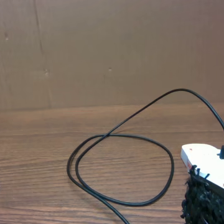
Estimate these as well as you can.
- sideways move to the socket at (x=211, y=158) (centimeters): right 18
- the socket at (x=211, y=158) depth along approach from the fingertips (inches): 7
